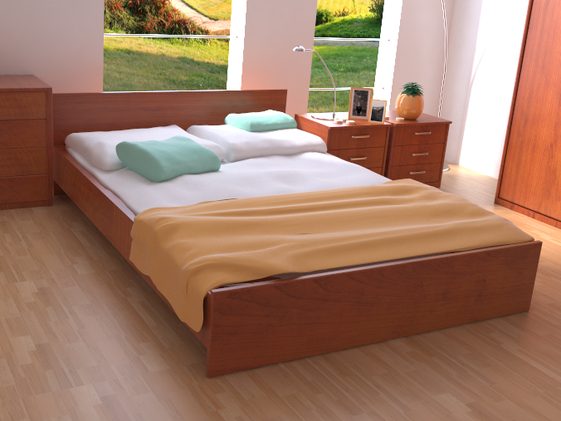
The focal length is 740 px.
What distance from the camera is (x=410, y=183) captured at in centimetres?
346

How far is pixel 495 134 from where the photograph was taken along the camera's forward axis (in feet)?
16.6

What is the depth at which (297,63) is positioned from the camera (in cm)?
474

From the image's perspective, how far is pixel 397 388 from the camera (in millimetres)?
2387

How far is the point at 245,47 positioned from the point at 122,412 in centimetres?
288

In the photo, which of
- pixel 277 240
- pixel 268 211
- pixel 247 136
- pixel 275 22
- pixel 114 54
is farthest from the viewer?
pixel 114 54

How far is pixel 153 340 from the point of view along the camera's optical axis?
253 cm

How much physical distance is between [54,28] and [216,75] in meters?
2.87

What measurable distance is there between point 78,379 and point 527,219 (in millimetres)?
2856

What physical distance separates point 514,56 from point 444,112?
2.38ft

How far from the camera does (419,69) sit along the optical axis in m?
5.27

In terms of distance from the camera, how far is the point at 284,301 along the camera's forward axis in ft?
7.83

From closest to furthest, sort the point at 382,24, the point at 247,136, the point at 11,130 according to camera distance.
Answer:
the point at 11,130 < the point at 247,136 < the point at 382,24

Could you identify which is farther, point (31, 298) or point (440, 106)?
point (440, 106)

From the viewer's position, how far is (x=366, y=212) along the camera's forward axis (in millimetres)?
2980

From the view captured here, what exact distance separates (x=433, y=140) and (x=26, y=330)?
2893 millimetres

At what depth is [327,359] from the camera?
2514mm

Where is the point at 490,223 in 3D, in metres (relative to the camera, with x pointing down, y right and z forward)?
(0.05, 0.83, 3.00)

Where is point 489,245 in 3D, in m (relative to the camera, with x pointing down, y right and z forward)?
(0.13, 0.79, 2.85)

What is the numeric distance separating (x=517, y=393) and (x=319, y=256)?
0.76m

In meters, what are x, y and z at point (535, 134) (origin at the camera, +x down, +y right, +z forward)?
(-0.43, 1.41, 4.19)

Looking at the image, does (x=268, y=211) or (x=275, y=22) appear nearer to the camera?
(x=268, y=211)

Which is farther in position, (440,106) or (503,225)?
(440,106)
